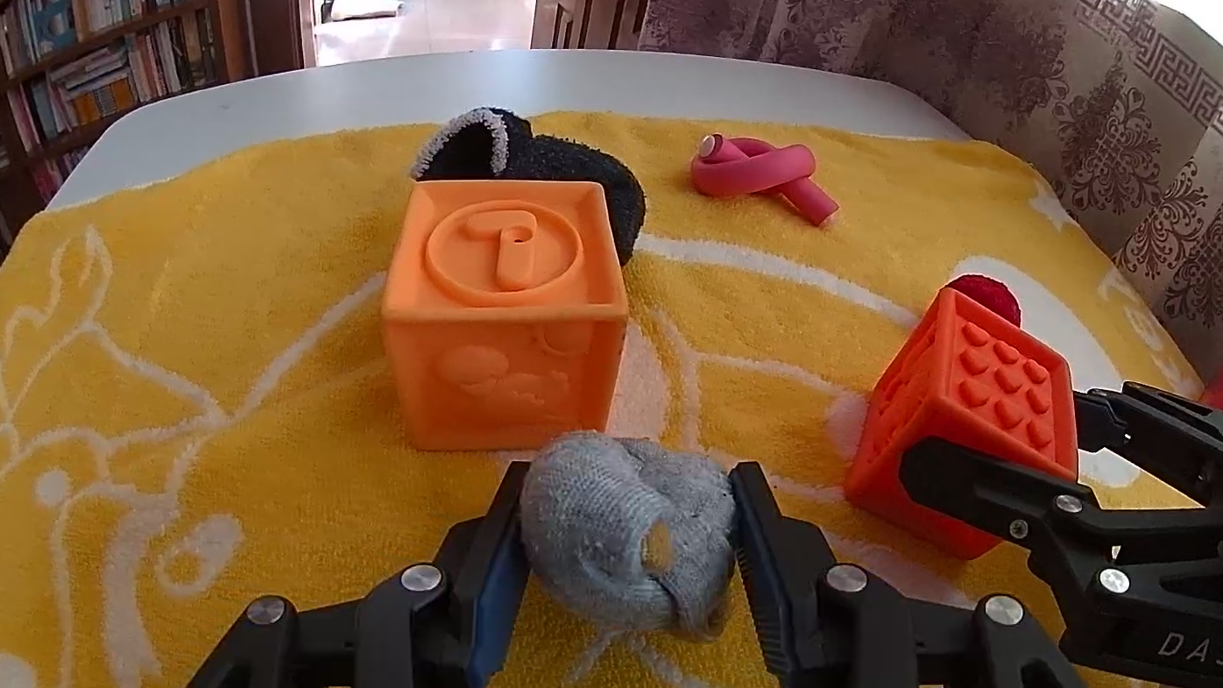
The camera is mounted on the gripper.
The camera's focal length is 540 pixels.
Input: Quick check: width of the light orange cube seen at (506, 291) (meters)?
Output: Approximately 0.055 m.
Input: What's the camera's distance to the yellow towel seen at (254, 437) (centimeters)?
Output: It's 12.8 cm away.
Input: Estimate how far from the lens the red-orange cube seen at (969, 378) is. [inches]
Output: 4.7 in from the camera.
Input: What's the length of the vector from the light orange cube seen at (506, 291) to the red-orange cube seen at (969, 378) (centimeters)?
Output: It's about 11.9 cm.
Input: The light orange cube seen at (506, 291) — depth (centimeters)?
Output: The light orange cube seen at (506, 291) sits about 12.2 cm away.
